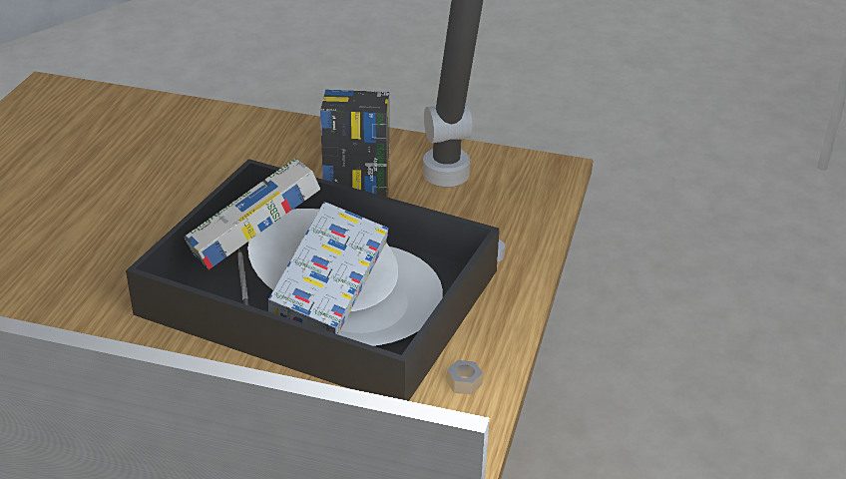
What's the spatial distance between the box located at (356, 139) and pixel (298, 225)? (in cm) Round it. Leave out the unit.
16
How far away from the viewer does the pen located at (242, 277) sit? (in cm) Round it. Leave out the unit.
160
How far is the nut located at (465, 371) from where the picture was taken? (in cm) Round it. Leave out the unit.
145
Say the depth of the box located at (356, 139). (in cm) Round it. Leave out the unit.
169
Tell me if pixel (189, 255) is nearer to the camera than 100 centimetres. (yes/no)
no
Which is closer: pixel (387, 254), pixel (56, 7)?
pixel (387, 254)
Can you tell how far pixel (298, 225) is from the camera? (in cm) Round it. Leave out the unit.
162
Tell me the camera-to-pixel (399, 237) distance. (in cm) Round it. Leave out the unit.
166
